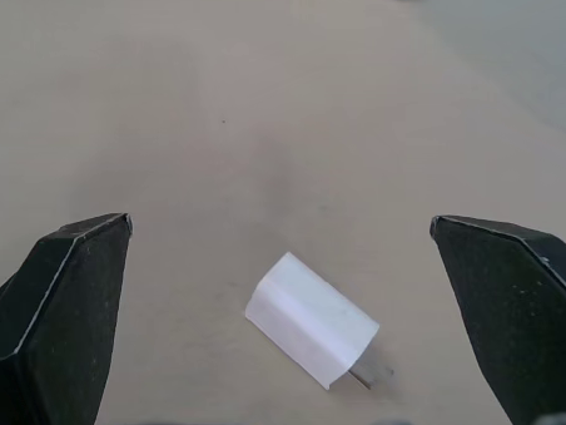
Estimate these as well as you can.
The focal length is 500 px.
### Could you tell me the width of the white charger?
0.035 m

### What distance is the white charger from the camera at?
0.190 m

